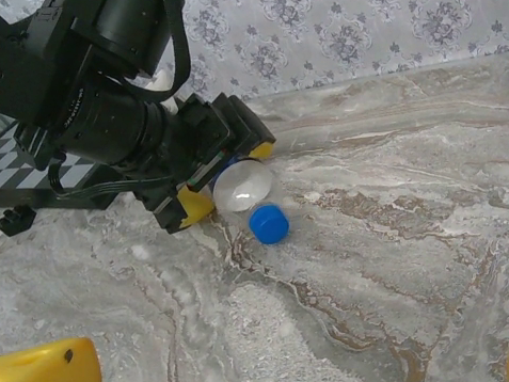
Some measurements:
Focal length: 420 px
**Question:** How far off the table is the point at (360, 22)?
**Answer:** Approx. 2.2 inches

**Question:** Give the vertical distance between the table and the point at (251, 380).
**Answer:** Approx. 0.0 inches

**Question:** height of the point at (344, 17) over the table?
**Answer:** Approx. 2.6 inches

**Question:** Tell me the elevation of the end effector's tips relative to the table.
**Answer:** Approx. 6.9 inches

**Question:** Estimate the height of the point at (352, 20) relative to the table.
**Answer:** Approx. 2.4 inches

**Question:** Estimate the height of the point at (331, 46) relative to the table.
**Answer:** Approx. 1.4 inches

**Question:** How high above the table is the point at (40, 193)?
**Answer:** Approx. 1.3 inches

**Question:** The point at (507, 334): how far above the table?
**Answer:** Approx. 0.0 inches

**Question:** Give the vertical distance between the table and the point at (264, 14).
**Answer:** Approx. 3.7 inches

